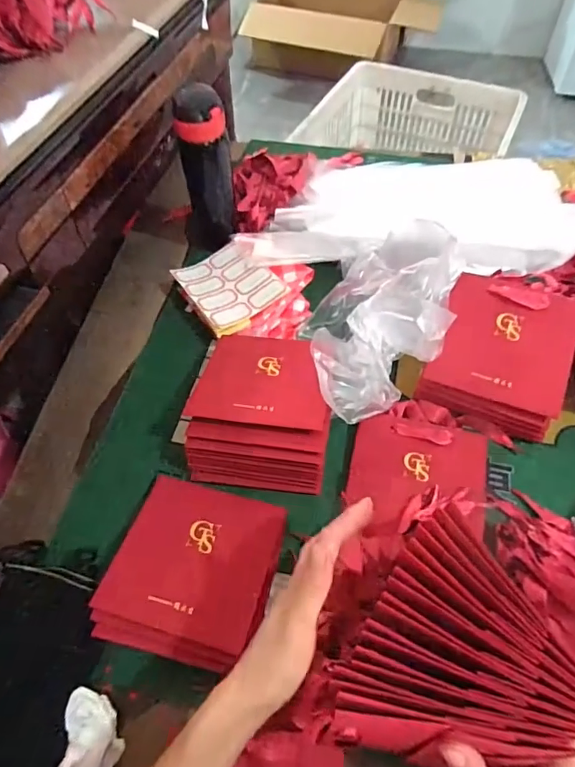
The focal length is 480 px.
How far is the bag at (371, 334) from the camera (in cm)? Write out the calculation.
Endpoints: (455, 240), (321, 393)
Real span ≈ 23.4 cm
Span in pixels = √((455 - 321)² + (393 - 240)²) = 203 px
Distance = focal length × real span / span in pixels = 480 × 23.4 / 203 = 55.3 cm
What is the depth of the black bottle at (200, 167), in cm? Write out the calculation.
Endpoints: (194, 83), (217, 250)
Real span ≈ 22.3 cm
Span in pixels = √((217 - 194)² + (250 - 83)²) = 169 px
Distance = focal length × real span / span in pixels = 480 × 22.3 / 169 = 63.3 cm
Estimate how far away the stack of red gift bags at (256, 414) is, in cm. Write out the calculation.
Endpoints: (256, 337), (256, 489)
Real span ≈ 16.4 cm
Span in pixels = 489 - 337 = 152 px
Distance = focal length × real span / span in pixels = 480 × 16.4 / 152 = 51.8 cm
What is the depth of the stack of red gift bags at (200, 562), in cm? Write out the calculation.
Endpoints: (211, 488), (162, 657)
Real span ≈ 16.7 cm
Span in pixels = √((211 - 162)² + (657 - 488)²) = 176 px
Distance = focal length × real span / span in pixels = 480 × 16.7 / 176 = 45.5 cm
